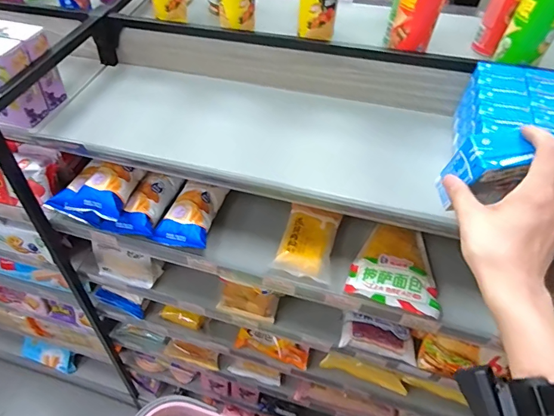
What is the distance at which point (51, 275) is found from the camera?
3.221ft

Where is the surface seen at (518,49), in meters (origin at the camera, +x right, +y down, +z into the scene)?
(0.374, -0.250, 0.703)

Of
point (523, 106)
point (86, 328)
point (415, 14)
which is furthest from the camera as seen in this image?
point (86, 328)

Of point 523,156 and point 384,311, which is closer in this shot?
point 523,156

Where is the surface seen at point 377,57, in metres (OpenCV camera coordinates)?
(0.174, -0.268, 0.765)

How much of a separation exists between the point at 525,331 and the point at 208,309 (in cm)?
60.2

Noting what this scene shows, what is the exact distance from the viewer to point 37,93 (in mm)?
658

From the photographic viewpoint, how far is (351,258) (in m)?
0.757

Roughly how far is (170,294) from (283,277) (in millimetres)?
295

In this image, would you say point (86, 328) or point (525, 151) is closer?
point (525, 151)

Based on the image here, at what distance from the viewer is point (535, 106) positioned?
62.2 cm

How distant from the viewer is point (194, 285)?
0.865m

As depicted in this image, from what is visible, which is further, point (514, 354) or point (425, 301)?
point (425, 301)

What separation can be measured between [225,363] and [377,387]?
39.7 centimetres

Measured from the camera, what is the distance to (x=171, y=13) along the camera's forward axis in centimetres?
78.1

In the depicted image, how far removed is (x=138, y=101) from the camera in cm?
69.1

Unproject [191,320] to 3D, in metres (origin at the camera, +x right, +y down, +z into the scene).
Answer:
(-0.210, 0.269, 0.985)

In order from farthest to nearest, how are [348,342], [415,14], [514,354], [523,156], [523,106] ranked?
[348,342] > [415,14] > [523,106] > [523,156] > [514,354]

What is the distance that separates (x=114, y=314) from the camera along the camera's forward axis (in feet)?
3.368

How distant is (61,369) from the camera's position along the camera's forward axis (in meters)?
1.453

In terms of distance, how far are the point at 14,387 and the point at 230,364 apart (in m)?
1.063

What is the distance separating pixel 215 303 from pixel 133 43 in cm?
55.5

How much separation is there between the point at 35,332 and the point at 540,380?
1.385m
